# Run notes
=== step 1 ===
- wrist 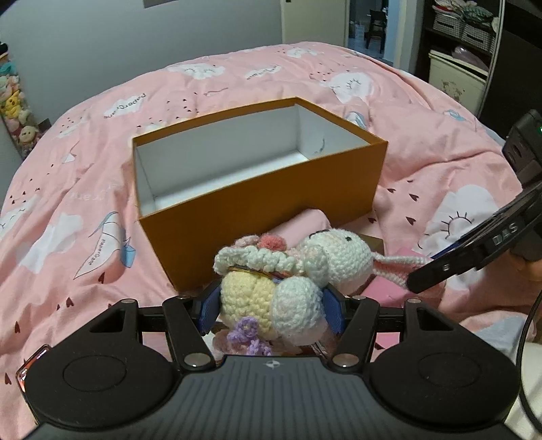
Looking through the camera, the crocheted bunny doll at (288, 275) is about 13.0 cm away.
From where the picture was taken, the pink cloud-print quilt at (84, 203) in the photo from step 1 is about 34.3 cm away.
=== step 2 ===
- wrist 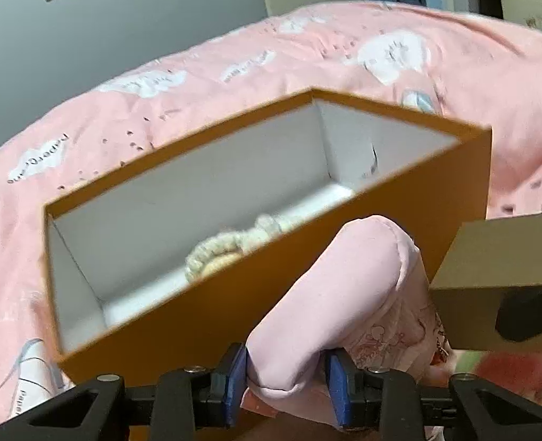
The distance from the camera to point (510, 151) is 32.9 cm.
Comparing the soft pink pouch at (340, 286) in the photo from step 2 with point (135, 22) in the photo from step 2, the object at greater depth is point (135, 22) in the photo from step 2.
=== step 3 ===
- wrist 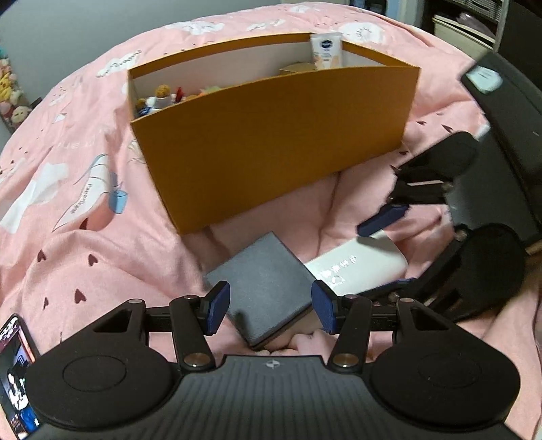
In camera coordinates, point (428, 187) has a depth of 15.6 cm.
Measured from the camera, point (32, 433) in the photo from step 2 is 6.0 cm away.
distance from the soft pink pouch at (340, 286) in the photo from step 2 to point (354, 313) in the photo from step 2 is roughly 1.1 cm
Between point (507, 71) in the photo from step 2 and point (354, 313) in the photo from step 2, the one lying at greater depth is point (507, 71) in the photo from step 2.
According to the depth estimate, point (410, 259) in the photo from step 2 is 14.6 cm from the camera.
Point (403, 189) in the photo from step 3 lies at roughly 17.8 cm from the camera.
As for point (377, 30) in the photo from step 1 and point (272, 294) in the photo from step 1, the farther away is point (377, 30) in the photo from step 1.
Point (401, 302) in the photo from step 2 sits 15.0 cm from the camera.
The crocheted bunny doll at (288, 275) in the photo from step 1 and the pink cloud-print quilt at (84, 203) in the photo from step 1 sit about 39.8 cm from each other.
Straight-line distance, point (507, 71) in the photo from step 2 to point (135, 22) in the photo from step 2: 202.0 cm.
